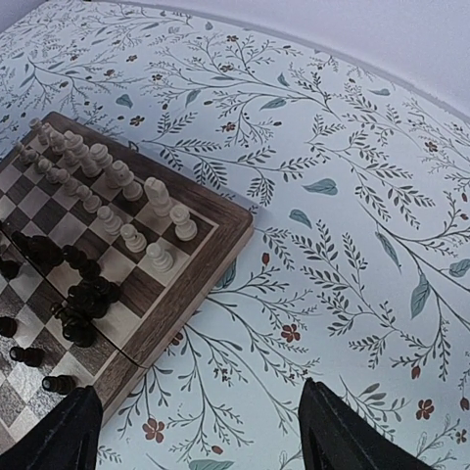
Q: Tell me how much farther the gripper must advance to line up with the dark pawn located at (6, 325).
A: 0.122 m
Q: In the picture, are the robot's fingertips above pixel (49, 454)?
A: yes
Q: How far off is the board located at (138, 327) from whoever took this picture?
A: 0.231 m
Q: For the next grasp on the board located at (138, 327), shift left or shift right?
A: left
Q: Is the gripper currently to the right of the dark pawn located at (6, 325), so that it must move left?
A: yes
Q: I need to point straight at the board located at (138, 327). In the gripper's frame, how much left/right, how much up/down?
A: 0.040 m left; 0.073 m down
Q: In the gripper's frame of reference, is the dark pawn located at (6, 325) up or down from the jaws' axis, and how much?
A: 0.084 m down
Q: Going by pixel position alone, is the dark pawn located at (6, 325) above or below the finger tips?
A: above
